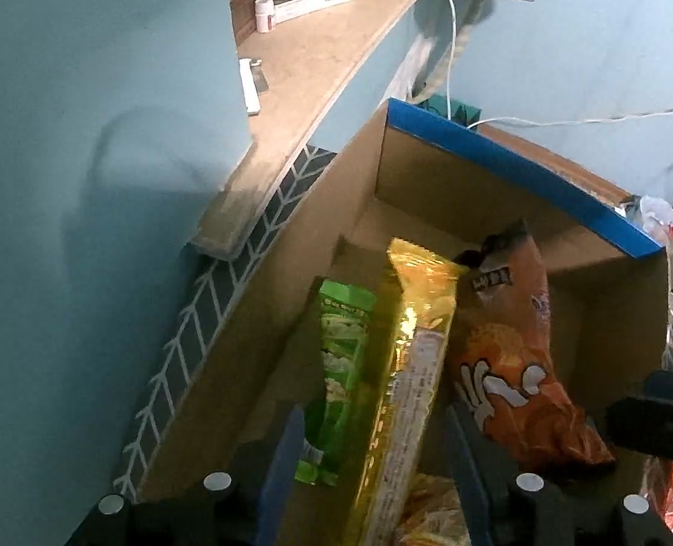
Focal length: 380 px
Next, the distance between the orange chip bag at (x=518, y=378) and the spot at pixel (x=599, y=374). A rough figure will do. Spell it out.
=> Ninety-three millimetres.
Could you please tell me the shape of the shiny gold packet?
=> Long and narrow
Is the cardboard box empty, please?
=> No, it isn't.
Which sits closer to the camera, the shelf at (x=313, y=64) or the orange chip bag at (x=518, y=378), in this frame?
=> The orange chip bag.
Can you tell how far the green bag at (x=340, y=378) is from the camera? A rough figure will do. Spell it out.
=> Two hundred millimetres.
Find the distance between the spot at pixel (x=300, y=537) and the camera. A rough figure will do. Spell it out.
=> Two hundred one millimetres.
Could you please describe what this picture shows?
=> A dark gripper is positioned over an open cardboard box holding several colourful snack-like packets, with light blue walls and a wooden ledge nearby.
